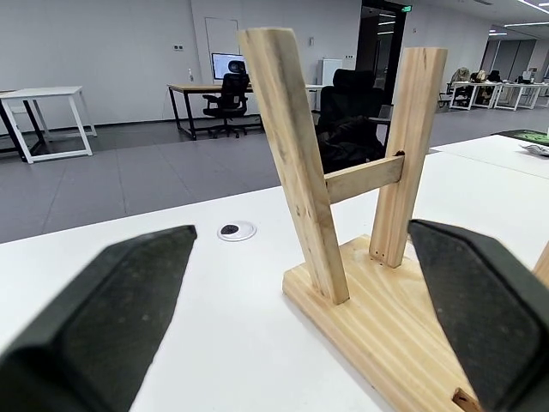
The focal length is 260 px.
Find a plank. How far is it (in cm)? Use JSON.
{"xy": [346, 184], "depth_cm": 21.4}
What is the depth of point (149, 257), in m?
0.069
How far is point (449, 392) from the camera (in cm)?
17.9
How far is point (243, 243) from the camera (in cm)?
38.7
